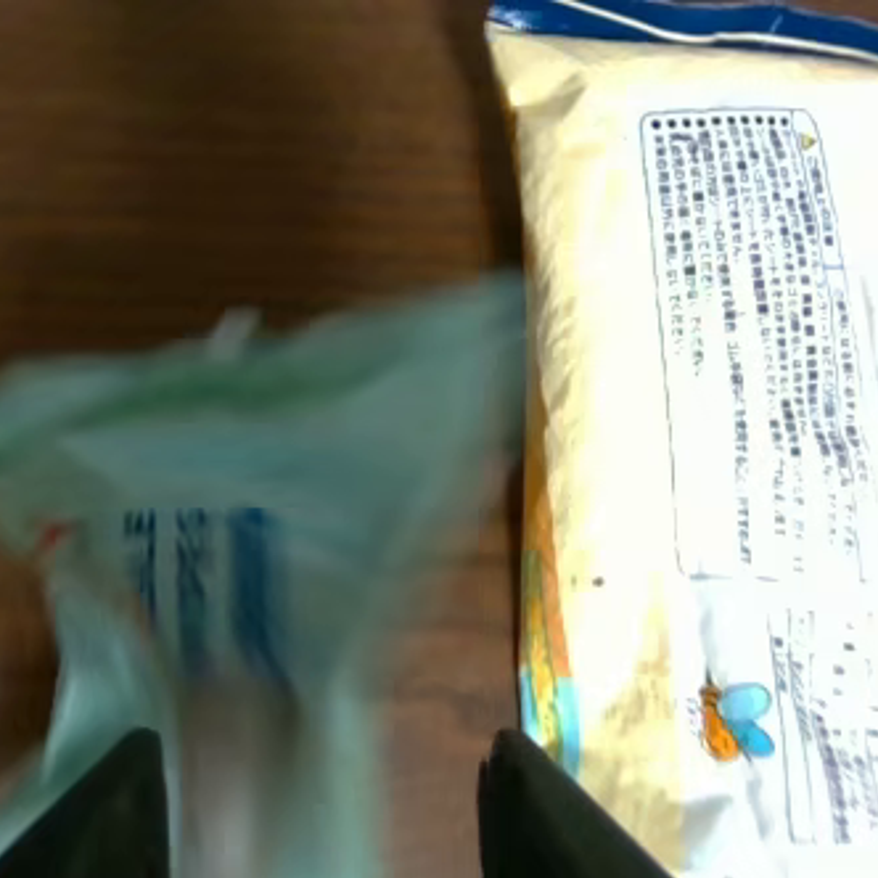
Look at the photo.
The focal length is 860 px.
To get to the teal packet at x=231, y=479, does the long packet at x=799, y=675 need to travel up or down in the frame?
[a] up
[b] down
[a]

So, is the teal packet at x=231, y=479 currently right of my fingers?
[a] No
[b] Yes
[a]

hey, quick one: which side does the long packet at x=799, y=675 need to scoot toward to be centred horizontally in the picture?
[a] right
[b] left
[b]

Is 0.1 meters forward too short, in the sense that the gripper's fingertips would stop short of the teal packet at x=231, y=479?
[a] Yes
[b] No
[b]

